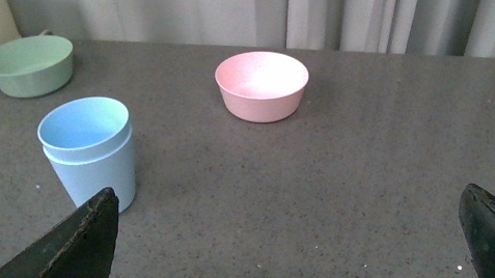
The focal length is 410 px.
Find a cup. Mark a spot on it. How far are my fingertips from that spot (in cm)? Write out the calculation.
Where the fingertips would meet: at (285, 197), depth ~ 10.0 cm
Cup: at (85, 135), depth ~ 40.9 cm
Forward = object depth - fingertip depth = 40.9 - 10.0 = 30.9 cm
Right of the fingertips ~ -17.4 cm
Down from the fingertips ~ 0.8 cm
Distance = sqrt(forward**2 + right**2 + down**2) = sqrt(30.9**2 + (-17.4)**2 + 0.8**2) = 35.5 cm
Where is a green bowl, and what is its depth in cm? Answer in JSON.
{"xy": [39, 71], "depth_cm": 55.6}
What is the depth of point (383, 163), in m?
0.461
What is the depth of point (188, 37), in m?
0.741
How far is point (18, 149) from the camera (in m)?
0.484
